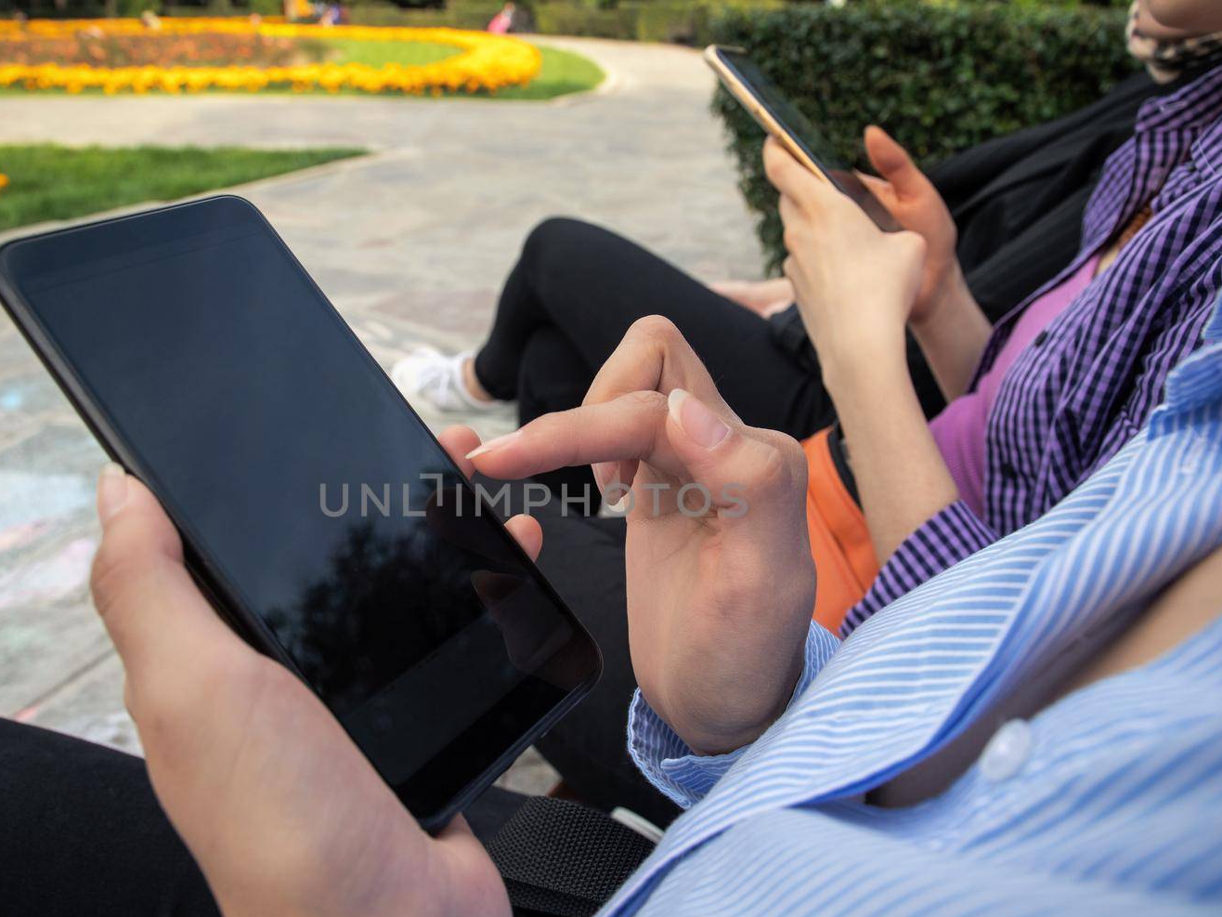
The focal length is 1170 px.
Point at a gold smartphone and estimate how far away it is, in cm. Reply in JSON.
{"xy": [792, 128], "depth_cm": 58.3}
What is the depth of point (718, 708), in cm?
37.3
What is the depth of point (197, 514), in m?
0.32
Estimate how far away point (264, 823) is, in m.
0.28
